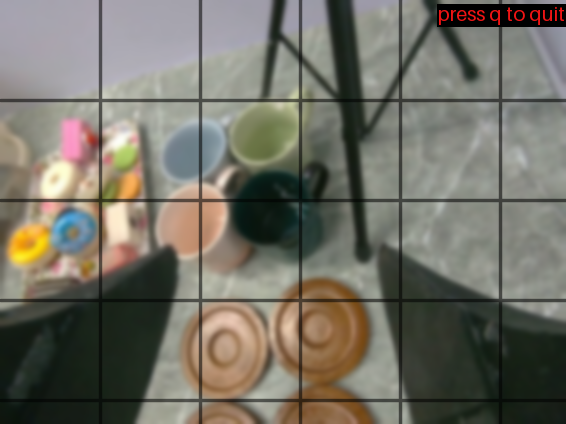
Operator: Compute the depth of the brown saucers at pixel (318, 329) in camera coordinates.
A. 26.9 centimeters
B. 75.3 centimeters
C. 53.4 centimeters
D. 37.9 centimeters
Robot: D
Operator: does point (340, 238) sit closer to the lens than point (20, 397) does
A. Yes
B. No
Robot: B
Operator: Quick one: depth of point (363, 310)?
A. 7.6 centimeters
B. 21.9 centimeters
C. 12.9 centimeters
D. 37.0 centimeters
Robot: D
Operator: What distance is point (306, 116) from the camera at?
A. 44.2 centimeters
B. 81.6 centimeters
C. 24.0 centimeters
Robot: A
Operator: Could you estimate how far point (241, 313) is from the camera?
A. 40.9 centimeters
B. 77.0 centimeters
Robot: A
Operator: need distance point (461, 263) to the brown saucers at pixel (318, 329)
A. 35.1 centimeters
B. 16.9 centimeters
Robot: B
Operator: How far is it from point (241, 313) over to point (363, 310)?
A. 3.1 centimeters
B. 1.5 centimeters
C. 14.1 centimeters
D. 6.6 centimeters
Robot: C
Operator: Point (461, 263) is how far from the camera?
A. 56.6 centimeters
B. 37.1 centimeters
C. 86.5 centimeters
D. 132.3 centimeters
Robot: B
